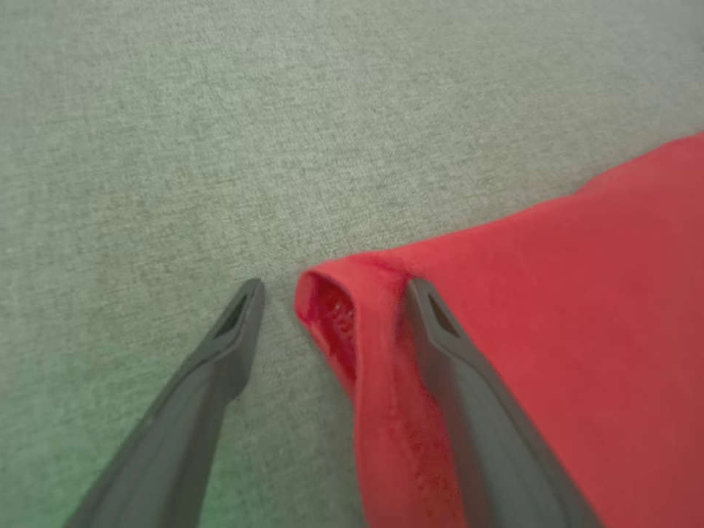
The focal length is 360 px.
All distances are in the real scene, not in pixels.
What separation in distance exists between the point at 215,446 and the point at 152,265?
0.047m

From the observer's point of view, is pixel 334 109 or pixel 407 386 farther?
pixel 334 109

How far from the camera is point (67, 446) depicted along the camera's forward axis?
70mm

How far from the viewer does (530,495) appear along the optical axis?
0.177ft

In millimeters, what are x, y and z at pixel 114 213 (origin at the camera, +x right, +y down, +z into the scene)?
(-63, -13, 90)

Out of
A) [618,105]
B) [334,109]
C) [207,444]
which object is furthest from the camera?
[618,105]

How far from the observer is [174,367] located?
8.0cm

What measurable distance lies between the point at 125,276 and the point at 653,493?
150 millimetres

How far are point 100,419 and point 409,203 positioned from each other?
0.099 m

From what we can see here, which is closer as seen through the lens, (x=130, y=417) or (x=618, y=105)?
(x=130, y=417)

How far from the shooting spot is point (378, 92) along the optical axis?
0.415 feet

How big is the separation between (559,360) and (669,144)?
0.121 m

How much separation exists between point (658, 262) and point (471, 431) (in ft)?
0.330

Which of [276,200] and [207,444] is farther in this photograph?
[276,200]

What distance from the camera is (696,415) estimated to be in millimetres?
102

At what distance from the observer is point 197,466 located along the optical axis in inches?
2.47

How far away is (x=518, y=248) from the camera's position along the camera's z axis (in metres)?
0.112

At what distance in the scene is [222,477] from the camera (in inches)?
2.95

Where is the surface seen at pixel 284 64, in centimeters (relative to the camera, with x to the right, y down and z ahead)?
(-2.3, -6.9, 12.2)

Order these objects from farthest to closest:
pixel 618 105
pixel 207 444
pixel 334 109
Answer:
pixel 618 105 → pixel 334 109 → pixel 207 444

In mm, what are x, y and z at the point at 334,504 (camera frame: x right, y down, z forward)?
(-4, 56, 79)

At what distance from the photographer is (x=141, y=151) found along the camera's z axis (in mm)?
98

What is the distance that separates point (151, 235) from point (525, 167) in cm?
12.3
